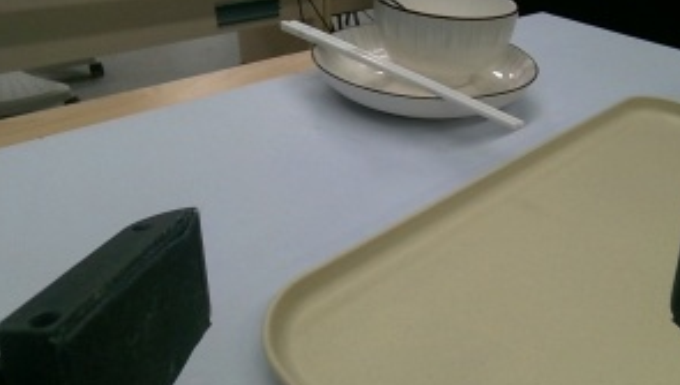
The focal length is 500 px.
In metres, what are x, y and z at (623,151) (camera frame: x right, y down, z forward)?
(0.198, -0.029, 0.331)

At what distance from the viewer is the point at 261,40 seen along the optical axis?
2092 millimetres

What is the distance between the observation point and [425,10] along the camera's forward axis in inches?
16.91

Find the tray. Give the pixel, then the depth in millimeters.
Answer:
(545,289), 218 millimeters

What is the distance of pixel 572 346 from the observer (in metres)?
0.190

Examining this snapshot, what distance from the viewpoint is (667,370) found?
0.591 feet

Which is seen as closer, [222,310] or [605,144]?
[222,310]

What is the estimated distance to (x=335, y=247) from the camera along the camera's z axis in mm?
246

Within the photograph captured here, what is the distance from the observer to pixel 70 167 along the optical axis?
1.007ft

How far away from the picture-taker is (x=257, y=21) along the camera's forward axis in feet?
4.927

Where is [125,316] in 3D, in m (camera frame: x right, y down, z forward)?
(-0.028, 0.017, 0.069)

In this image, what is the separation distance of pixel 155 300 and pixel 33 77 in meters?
1.856

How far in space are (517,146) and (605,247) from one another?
0.371 ft

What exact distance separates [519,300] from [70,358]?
0.189 meters

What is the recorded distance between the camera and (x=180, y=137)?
0.341 m

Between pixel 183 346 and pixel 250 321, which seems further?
pixel 250 321

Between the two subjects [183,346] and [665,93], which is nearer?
[183,346]
